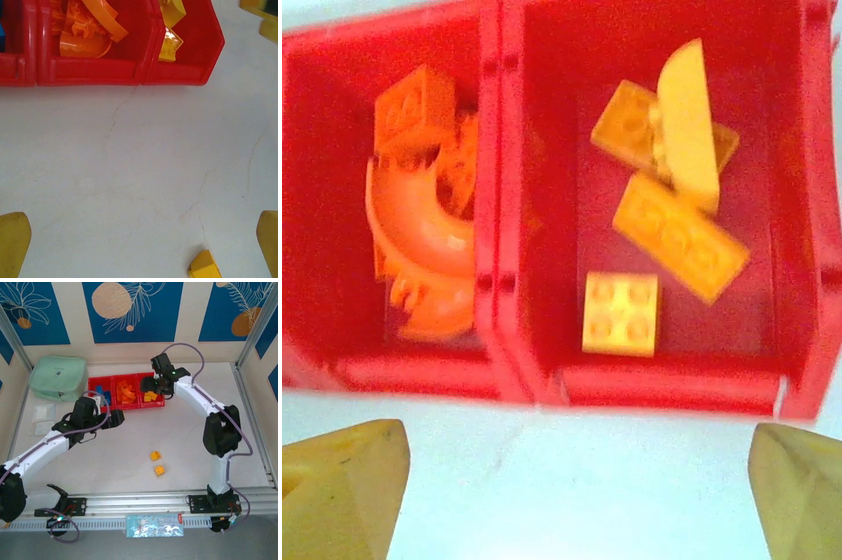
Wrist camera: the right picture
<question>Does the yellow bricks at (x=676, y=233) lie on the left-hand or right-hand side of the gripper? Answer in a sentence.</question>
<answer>The side of the gripper that the yellow bricks at (x=676, y=233) is on is the right.</answer>
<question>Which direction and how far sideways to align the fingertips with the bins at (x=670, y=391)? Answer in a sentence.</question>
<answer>Measured sideways from the fingers, the position of the bins at (x=670, y=391) is 3.8 cm right.</answer>
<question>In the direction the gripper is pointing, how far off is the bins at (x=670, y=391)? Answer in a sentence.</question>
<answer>The approach-axis offset between the TCP and the bins at (x=670, y=391) is 8.2 cm.</answer>
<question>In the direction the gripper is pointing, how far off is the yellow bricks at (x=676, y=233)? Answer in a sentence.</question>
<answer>Measured along the approach axis, the fingertips are short of the yellow bricks at (x=676, y=233) by 13.1 cm.</answer>
